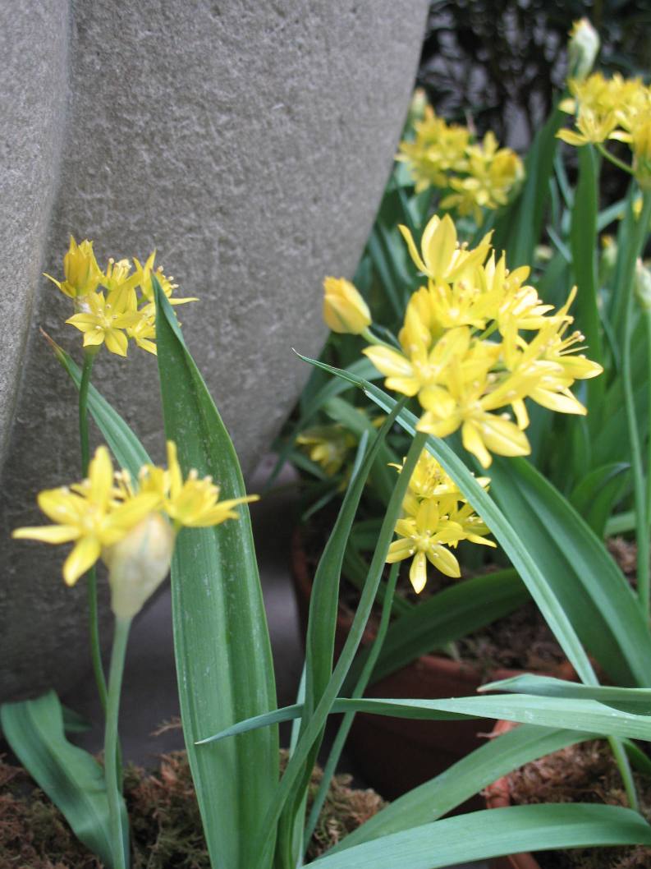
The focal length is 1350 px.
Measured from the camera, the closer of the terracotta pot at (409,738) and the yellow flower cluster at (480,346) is the yellow flower cluster.
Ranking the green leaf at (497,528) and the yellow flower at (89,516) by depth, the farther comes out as the green leaf.
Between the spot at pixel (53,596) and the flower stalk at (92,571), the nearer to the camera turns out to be the flower stalk at (92,571).
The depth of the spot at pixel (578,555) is 45.8 cm.
